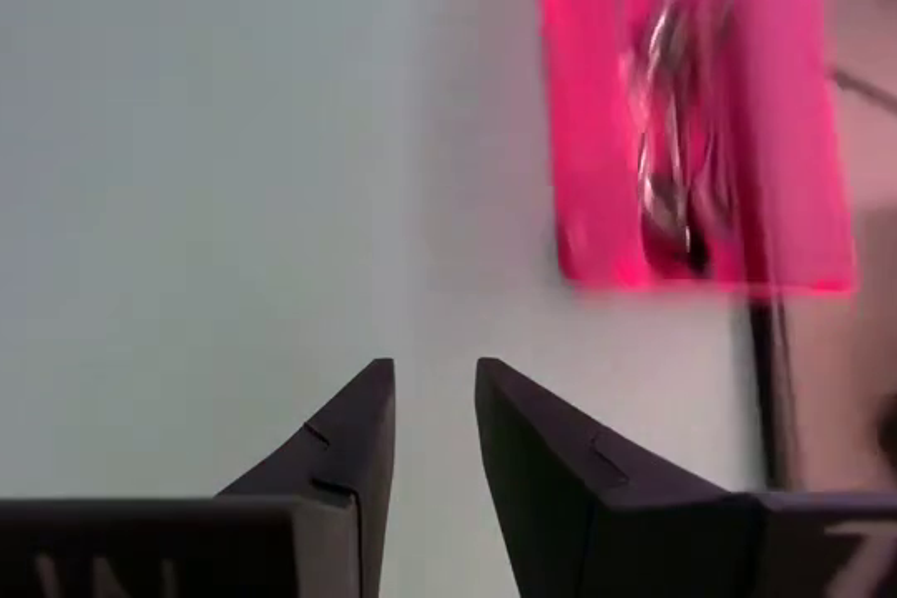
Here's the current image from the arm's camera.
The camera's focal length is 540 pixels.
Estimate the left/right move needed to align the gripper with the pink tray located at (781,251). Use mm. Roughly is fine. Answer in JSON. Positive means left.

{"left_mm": -251}

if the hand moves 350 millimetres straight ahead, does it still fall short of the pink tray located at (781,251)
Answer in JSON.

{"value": false}

